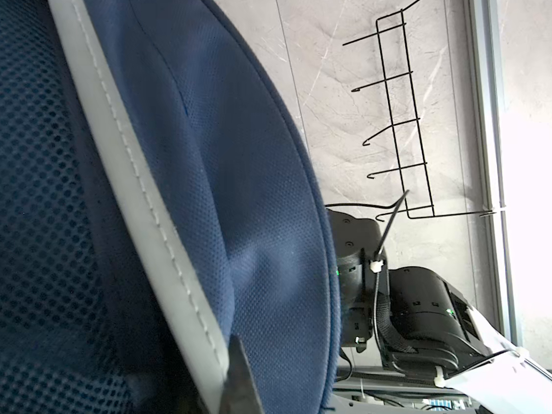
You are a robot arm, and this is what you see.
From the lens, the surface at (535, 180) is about 648mm away.
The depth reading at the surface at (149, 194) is 75mm.
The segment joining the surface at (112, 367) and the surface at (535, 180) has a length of 744mm.
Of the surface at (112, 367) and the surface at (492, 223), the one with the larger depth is the surface at (492, 223).
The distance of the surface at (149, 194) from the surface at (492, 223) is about 724mm.
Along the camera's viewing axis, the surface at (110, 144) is 72mm out.
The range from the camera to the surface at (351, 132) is 657mm.
